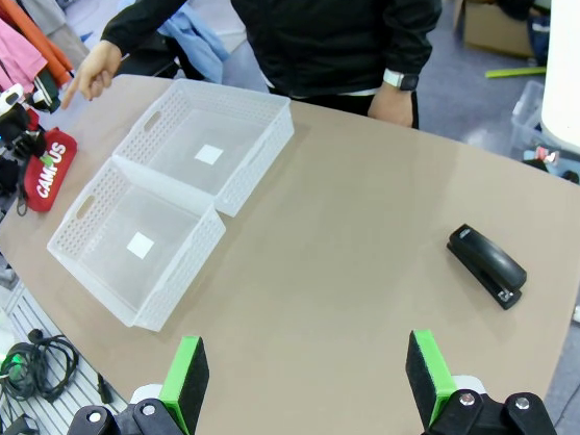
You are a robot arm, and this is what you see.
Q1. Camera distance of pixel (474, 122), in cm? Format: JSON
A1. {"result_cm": 170.7}

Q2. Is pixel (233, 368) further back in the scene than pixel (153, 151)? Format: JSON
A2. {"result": false}

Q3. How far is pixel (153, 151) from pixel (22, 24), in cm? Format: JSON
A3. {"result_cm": 157.6}

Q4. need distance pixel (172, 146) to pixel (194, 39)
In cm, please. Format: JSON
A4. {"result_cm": 158.0}

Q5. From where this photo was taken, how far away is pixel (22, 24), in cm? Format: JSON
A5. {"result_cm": 142.3}

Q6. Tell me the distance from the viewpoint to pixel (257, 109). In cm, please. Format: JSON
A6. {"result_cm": 65.8}

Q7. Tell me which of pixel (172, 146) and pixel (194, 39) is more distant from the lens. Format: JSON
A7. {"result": "pixel (194, 39)"}

